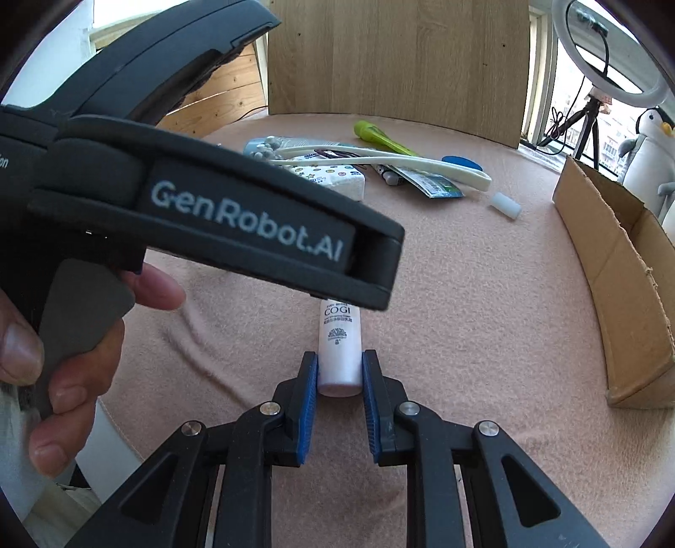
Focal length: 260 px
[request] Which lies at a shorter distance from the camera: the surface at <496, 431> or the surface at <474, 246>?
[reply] The surface at <496, 431>.
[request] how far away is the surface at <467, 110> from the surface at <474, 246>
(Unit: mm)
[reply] About 358 millimeters.
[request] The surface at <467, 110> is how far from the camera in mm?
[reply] About 339 millimeters.
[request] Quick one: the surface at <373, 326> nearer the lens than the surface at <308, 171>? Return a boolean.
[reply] True
